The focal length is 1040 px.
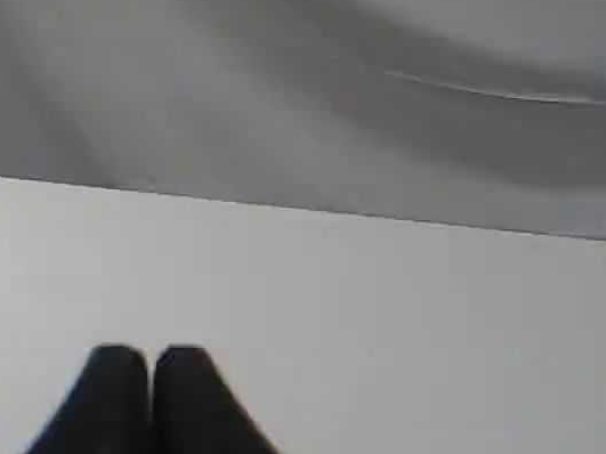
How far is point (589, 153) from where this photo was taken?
148.2 centimetres

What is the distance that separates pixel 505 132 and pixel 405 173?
14.2cm

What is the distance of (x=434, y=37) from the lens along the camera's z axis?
1402mm

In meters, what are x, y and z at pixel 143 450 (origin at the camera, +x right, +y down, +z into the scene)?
(-0.015, 0.020, 0.095)

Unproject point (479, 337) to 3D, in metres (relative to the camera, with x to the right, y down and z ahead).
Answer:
(0.093, 0.058, 0.579)

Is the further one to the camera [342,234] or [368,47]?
[368,47]

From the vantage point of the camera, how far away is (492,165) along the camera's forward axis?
4.866 ft

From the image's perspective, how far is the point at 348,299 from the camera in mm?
590

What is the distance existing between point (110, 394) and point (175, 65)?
4.329 ft

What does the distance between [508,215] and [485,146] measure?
11.1 centimetres

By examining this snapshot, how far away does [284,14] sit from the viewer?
1376 mm

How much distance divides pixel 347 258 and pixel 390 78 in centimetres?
82.1

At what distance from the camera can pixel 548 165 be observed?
1488 mm

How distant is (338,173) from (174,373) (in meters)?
1.367

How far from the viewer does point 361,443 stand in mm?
475

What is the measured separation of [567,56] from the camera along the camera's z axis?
1.423m

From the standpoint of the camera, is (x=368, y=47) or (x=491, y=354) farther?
(x=368, y=47)

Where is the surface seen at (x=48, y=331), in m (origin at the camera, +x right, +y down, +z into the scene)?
(-0.128, 0.053, 0.515)

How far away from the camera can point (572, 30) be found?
1410 millimetres

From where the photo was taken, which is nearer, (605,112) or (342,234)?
(342,234)

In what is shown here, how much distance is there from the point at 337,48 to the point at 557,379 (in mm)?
905
